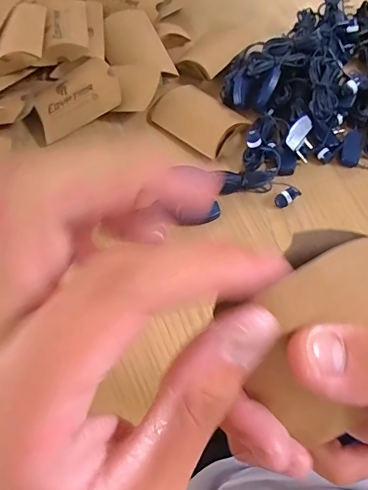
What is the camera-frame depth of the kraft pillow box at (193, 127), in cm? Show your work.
Edges: (150, 114), (248, 125)
Real size across the line of sight ≈ 9.5 cm
Apparent size = √((248 − 150)² + (125 − 114)²) = 99 px
Focal length ≈ 400 px
Distance = focal length × real size ÷ apparent size = 400 × 9.5 ÷ 99 = 38.4 cm
